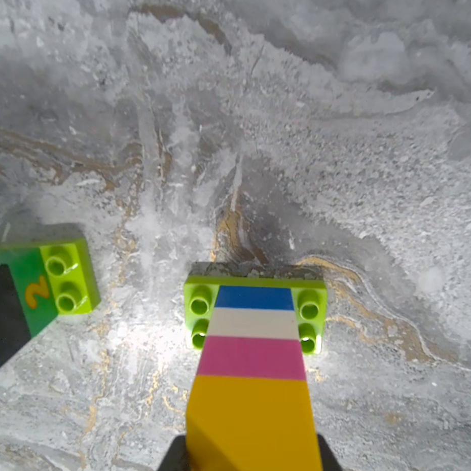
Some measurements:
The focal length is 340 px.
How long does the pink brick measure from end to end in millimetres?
31 millimetres
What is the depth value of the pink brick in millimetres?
104 millimetres
